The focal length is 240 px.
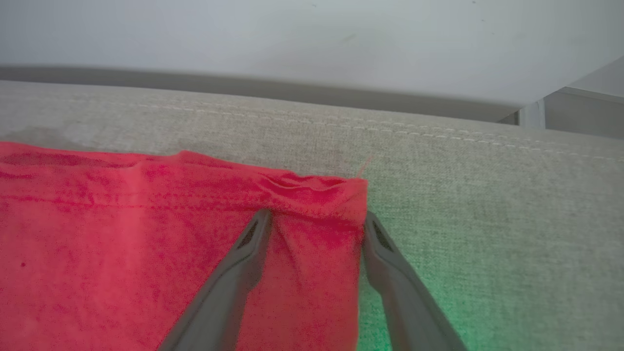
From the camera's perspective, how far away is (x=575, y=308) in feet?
0.332
